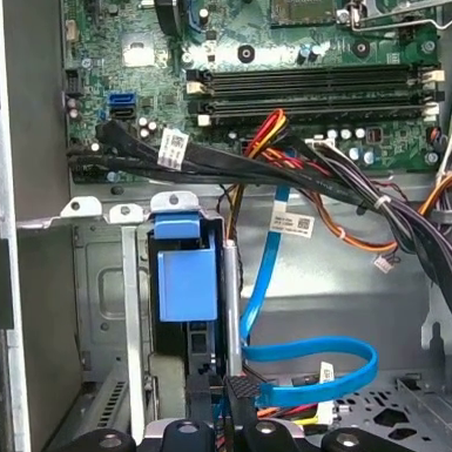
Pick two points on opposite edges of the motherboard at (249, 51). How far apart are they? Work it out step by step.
Actual span ≈ 24.4 cm
Edges: (63, 51), (437, 51)
Span in pixels = 437 − 63 = 374 px
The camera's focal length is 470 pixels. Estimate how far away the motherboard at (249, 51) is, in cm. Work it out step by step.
Depth = focal length × actual span / span in pixels = 470 × 24.4 / 374 = 30.7 cm
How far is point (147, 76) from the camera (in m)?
0.306
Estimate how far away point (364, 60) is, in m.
0.302
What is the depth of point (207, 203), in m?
0.292
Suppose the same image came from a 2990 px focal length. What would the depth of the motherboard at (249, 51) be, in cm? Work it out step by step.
Depth = focal length × actual span / span in pixels = 2990 × 24.4 / 374 = 195.1 cm
